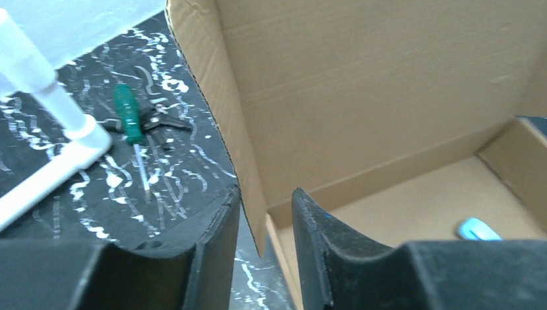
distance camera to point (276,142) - 20 cm
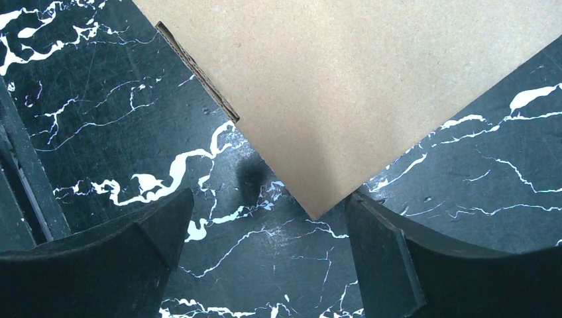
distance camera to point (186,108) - 20 cm
